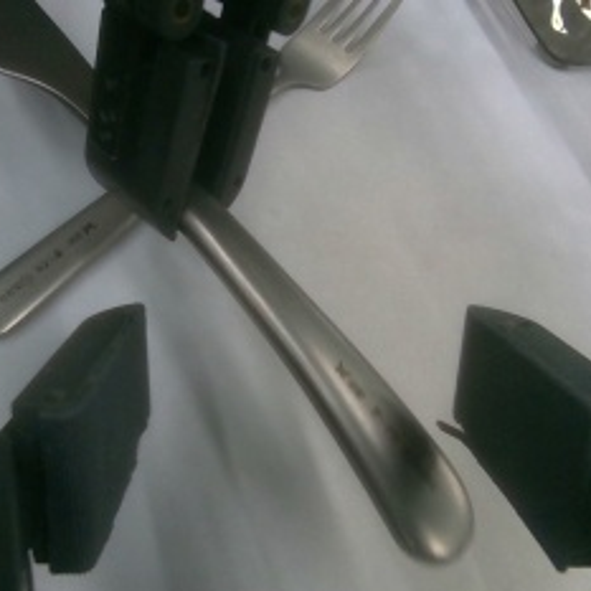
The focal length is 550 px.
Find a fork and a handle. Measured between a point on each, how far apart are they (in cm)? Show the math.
Fork: pixel (325, 46), depth ≈ 19.4 cm
Handle: pixel (404, 470), depth ≈ 8.3 cm
Offset across the image ≈ 11.6 cm
Depth offset = 19.4 - 8.3 = 11.1 cm
Total distance = sqrt(offset across the image^2 + depth offset^2) = sqrt(11.6^2 + 11.1^2) = 16.1 cm
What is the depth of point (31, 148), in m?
0.148
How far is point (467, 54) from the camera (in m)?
0.225
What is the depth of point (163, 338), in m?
0.136
